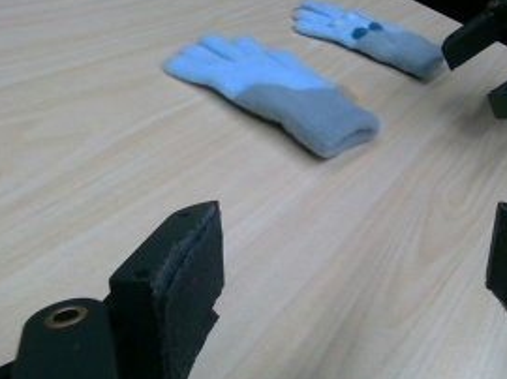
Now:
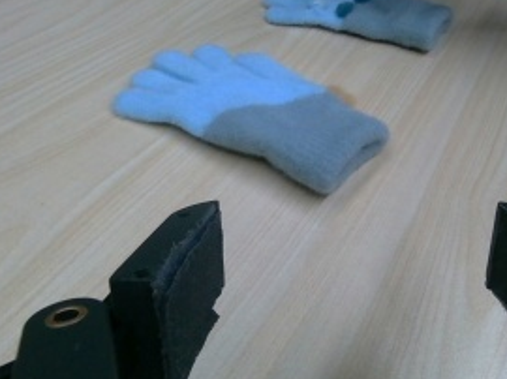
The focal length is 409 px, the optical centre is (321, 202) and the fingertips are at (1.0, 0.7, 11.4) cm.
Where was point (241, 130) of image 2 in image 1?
[266, 99]
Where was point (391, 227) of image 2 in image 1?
[370, 192]
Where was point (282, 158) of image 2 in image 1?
[295, 124]
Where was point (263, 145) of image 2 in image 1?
[282, 112]
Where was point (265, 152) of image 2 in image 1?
[282, 119]
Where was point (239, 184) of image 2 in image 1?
[257, 140]
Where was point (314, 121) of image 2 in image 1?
[324, 105]
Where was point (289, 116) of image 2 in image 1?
[304, 98]
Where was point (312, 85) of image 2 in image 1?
[326, 81]
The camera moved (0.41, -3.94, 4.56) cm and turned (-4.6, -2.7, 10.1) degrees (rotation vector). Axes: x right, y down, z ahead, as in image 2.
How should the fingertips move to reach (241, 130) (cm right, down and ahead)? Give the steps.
Same point in image 1: (266, 99)
Lens distortion: small
Without the rotation = (266, 99) rotated by (4.6, 2.7, -10.1) degrees = (264, 74)
Parallax in y = 74 - 130 = -56 px
Pixels from centre = 74 - 202 = -128 px
Depth = (focal length · move down - pixels from centre · move ahead) / parallax = (409 · (-3.94) - (-128) · 4.56) / (-56) = (-1611.46 - (-583.68)) / (-56) = -1027.78 / (-56) = 18.4 cm
Right of the camera = (x - centre x) · depth / focal length = (241 - 321) · 18.4 / 409 = -3.6 cm
Down from the camera = (y - centre y) · depth / focal length = (130 - 202) · 18.4 / 409 = -3.2 cm
From the fingertips = (right, down, depth) - fingertips = (-3.6, -3.2, 18.4) - (1.0, 0.7, 11.4) = (-4.6, -3.9, 7.0) cm
Would the fingertips close on that exact spot? no
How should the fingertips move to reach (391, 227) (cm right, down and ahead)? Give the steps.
Same point in image 1: (370, 192)
Lens distortion: small
Without the rotation = (370, 192) rotated by (4.6, 2.7, -10.1) degrees = (384, 149)
Parallax in y = 149 - 227 = -78 px
Pixels from centre = 149 - 202 = -53 px
Depth = (focal length · move down - pixels from centre · move ahead) / parallax = (409 · (-3.94) - (-53) · 4.56) / (-78) = (-1611.46 - (-241.68)) / (-78) = -1369.78 / (-78) = 17.6 cm
Right of the camera = (x - centre x) · depth / focal length = (391 - 321) · 17.6 / 409 = 3.0 cm
Down from the camera = (y - centre y) · depth / focal length = (227 - 202) · 17.6 / 409 = 1.1 cm
From the fingertips = (right, down, depth) - fingertips = (3.0, 1.1, 17.6) - (1.0, 0.7, 11.4) = (2.0, 0.4, 6.2) cm
Would the fingertips close on that exact spot? no
